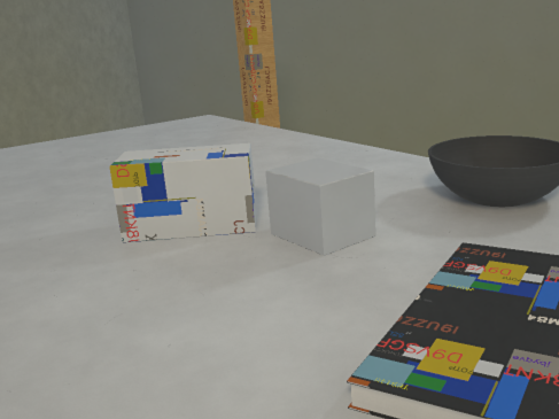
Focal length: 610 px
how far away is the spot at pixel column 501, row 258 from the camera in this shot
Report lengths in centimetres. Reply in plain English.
The distance from the camera to the spot at pixel column 501, row 258 is 44.9cm.

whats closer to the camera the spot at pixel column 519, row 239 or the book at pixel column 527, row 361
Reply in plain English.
When the spot at pixel column 519, row 239 and the book at pixel column 527, row 361 are compared by distance to the camera, the closer is the book at pixel column 527, row 361.

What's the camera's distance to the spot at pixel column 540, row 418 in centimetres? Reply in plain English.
Looking through the camera, the spot at pixel column 540, row 418 is about 27.6cm away.

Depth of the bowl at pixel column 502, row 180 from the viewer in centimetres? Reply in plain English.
Along the camera's viewing axis, the bowl at pixel column 502, row 180 is 56.5cm out.

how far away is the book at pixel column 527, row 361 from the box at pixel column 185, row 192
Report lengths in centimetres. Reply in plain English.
As the crow flies, the box at pixel column 185, row 192 to the book at pixel column 527, row 361 is 35.7cm.

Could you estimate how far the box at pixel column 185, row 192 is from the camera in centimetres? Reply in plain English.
The camera depth at the box at pixel column 185, row 192 is 58.4cm.

